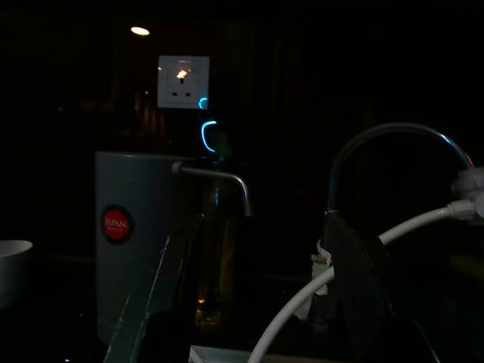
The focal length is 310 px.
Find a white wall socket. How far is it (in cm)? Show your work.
Pixel: (182, 73)
Edges: (182, 107), (183, 56)
Size in the image = √((183 − 182)² + (107 − 56)²) = 51 px
True size ≈ 8.0 cm
Depth = focal length × true size / size in the image = 310 × 8.0 / 51 = 48.6 cm
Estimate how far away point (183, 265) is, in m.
0.074
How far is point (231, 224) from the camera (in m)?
0.425
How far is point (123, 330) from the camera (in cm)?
6.1
